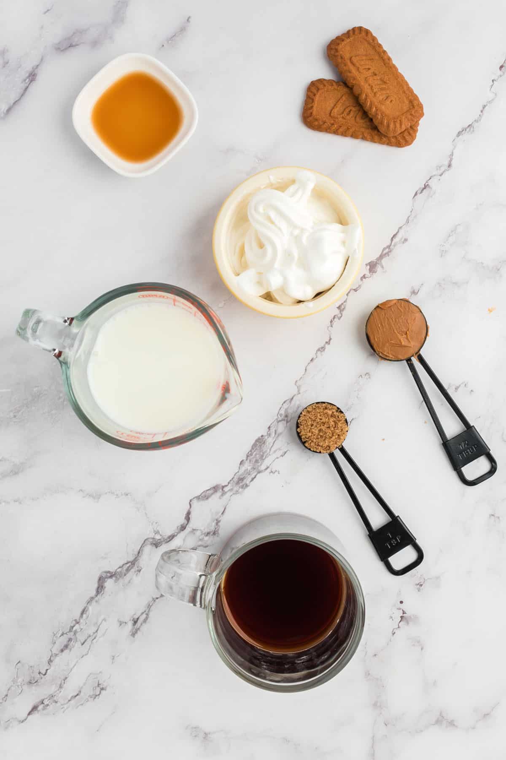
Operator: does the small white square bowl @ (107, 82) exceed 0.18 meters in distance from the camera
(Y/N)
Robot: Y.
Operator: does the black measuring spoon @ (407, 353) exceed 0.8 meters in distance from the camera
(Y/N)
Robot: N.
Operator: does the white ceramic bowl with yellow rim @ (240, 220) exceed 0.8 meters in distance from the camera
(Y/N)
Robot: N.
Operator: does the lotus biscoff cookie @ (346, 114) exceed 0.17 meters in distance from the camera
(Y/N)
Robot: Y.
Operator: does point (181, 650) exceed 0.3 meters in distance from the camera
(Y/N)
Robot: Y.
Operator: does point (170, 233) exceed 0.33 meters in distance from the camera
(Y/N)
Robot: Y.
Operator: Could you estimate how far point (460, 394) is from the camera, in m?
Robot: 0.433 meters.
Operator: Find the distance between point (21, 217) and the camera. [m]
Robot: 0.422 meters.
